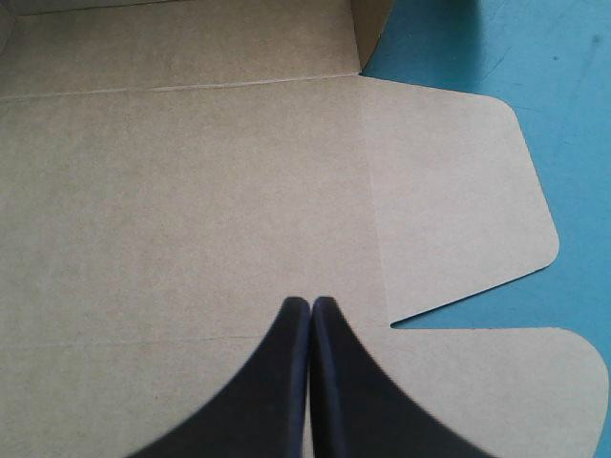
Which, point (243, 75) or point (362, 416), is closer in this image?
point (362, 416)

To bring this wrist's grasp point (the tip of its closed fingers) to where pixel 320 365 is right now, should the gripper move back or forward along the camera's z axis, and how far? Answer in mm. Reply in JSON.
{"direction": "back", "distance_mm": 33}

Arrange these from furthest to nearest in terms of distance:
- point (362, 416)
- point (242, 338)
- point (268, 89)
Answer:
1. point (268, 89)
2. point (242, 338)
3. point (362, 416)

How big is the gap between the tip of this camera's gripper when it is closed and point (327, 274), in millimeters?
134

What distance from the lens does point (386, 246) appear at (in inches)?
10.34

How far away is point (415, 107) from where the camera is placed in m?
0.313

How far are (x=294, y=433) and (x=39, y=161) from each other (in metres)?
0.298

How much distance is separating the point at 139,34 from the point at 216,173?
14.8 centimetres

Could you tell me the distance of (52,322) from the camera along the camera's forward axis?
24.9 cm

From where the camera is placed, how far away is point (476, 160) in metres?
0.289

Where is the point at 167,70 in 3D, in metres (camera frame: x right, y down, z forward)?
(-0.098, -0.099, 0.342)

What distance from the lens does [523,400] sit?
22.0 centimetres

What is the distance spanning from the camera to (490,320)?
0.240m

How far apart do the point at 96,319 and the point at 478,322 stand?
7.75 inches

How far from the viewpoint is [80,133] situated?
31.5 centimetres

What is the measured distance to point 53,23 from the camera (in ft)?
1.228

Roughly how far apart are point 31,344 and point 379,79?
26.3 centimetres

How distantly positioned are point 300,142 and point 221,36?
119 mm

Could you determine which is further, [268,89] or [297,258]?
[268,89]

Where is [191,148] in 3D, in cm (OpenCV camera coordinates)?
(-7.3, -3.8, 30.4)

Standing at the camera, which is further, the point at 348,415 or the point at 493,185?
the point at 493,185

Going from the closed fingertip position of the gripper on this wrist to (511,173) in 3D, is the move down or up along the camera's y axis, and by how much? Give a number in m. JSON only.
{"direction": "up", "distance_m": 0.052}

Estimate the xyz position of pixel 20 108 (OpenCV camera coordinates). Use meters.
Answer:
(-0.196, -0.068, 0.329)

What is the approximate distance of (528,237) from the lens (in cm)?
26.2

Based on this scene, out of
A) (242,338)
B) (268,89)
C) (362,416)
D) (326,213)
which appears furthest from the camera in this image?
(268,89)

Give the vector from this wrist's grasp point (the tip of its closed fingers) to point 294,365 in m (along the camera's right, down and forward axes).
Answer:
(-0.003, -0.003, -0.036)

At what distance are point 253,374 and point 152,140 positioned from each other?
254 mm
